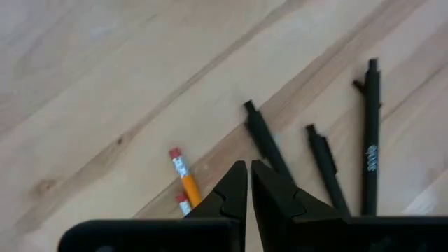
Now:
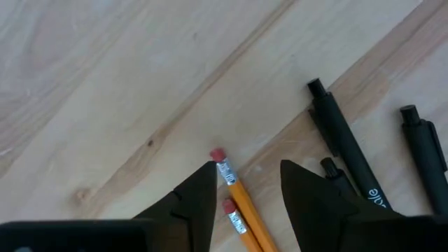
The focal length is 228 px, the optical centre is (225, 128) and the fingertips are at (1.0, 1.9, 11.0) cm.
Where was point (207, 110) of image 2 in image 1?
[169, 118]
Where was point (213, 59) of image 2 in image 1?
[176, 81]
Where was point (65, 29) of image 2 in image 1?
[61, 46]
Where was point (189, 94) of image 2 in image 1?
[155, 106]
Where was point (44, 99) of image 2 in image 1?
[29, 98]
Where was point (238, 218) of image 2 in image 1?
[187, 206]
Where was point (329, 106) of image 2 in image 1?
[259, 120]
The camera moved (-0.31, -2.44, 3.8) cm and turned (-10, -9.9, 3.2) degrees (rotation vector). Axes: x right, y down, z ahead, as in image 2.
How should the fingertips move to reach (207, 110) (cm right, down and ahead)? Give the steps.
In image 1: (169, 118)
Lens distortion: small
Without the rotation = (169, 118) rotated by (10, 9.9, -3.2) degrees = (207, 80)
Shift in y = 80 - 110 = -30 px
Pixels from centre = 80 - 128 = -48 px
Depth = (focal length * move down - pixels from centre * move ahead) / shift = (228 * (-2.44) - (-48) * 3.8) / (-30) = (-556.32 - (-182.4)) / (-30) = -373.92 / (-30) = 12.5 cm
Right of the camera = (x - centre x) * depth / focal length = (207 - 225) * 12.5 / 228 = -1.0 cm
Down from the camera = (y - centre y) * depth / focal length = (110 - 128) * 12.5 / 228 = -1.0 cm
Offset = (right, down, depth) - fingertips = (-1.0, -1.0, 12.5) - (1.0, 1.9, 11.0) = (-2.0, -2.9, 1.5) cm
Between the fingers? no
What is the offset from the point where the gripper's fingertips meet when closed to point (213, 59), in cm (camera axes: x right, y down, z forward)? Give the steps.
In image 1: (176, 81)
Lens distortion: small
Without the rotation = (176, 81) rotated by (10, 9.9, -3.2) degrees = (211, 41)
Shift in y = 41 - 59 = -18 px
Pixels from centre = 41 - 128 = -87 px
Depth = (focal length * move down - pixels from centre * move ahead) / shift = (228 * (-2.44) - (-87) * 3.8) / (-18) = (-556.32 - (-330.6)) / (-18) = -225.72 / (-18) = 12.5 cm
Right of the camera = (x - centre x) * depth / focal length = (213 - 225) * 12.5 / 228 = -0.7 cm
Down from the camera = (y - centre y) * depth / focal length = (59 - 128) * 12.5 / 228 = -3.8 cm
Offset = (right, down, depth) - fingertips = (-0.7, -3.8, 12.5) - (1.0, 1.9, 11.0) = (-1.7, -5.7, 1.5) cm
Between the fingers? no
